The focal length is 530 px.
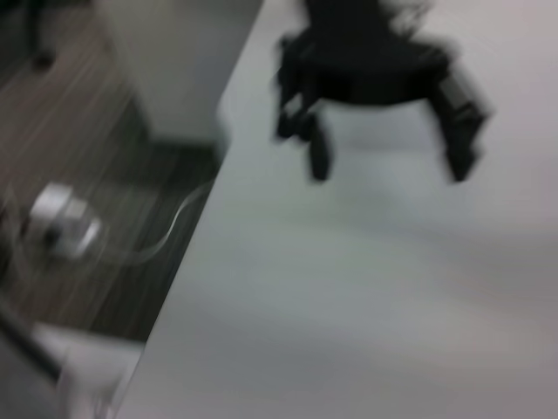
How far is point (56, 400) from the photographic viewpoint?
2.190ft

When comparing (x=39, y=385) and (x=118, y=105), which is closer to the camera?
(x=39, y=385)

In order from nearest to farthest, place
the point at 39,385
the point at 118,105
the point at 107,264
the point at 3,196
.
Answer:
the point at 39,385, the point at 107,264, the point at 3,196, the point at 118,105

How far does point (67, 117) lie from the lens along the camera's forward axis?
1702 millimetres

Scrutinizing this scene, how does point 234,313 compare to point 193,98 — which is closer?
point 234,313

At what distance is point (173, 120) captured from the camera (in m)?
1.498

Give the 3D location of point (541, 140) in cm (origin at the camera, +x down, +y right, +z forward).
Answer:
(-5.2, 19.3, 40.0)

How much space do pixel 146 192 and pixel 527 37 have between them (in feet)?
3.679

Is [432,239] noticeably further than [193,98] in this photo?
No

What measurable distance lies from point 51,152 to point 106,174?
0.221 metres

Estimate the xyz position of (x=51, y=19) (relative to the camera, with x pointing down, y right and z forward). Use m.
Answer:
(-0.766, -0.933, 2.135)

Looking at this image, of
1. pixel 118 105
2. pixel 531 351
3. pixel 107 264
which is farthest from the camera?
pixel 118 105

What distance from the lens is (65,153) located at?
5.177 ft

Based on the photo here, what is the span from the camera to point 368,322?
0.313 m

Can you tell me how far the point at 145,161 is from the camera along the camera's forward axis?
1.525 metres

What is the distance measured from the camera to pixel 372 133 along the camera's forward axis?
422 mm

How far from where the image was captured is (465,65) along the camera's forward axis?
0.472m

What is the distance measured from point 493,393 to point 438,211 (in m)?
0.127

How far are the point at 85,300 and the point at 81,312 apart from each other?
0.031 m

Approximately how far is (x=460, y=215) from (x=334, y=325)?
0.394 feet

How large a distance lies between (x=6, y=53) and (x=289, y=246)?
6.656 ft

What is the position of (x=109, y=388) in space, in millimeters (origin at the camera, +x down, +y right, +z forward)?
(270, -268, 814)

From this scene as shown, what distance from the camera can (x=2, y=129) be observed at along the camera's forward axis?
1685 mm
